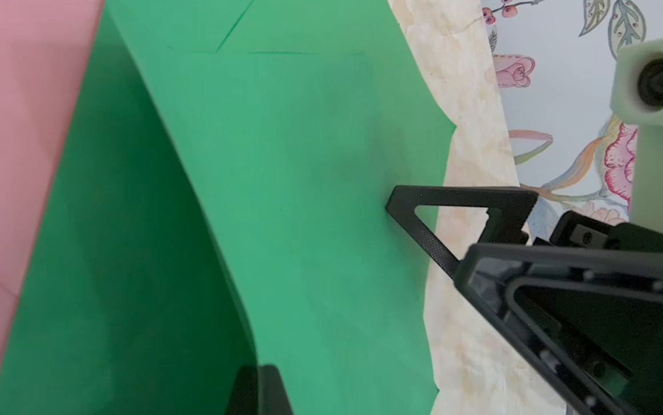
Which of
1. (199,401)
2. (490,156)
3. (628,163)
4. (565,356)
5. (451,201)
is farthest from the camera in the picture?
(628,163)

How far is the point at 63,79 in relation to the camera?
0.082 meters

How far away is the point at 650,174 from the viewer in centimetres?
18.5

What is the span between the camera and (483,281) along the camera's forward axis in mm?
128

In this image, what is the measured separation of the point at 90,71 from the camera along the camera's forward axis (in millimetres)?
87

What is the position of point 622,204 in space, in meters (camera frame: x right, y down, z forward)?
(0.381, -0.009, 0.598)

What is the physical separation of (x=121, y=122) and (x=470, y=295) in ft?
0.369

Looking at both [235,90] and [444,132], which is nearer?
[235,90]

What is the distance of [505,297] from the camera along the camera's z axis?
128 millimetres

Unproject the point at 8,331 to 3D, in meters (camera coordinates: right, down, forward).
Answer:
(-0.067, 0.025, 0.071)

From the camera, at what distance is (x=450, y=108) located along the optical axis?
0.349 metres

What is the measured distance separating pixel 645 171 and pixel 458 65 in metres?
0.235

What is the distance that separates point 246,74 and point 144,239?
67mm

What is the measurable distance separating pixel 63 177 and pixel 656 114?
209 millimetres

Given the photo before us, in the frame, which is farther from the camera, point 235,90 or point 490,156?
point 490,156

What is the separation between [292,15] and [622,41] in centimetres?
55.0

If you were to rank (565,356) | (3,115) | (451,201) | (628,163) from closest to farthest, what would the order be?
(3,115)
(565,356)
(451,201)
(628,163)

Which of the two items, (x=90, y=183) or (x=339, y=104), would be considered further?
(x=339, y=104)

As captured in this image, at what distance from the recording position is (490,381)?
352 millimetres

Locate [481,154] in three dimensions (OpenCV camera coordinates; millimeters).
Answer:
(146, -52, 418)

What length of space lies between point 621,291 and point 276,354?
10.3 centimetres

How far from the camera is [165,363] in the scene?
10.1 centimetres

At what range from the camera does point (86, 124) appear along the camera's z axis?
0.086 metres
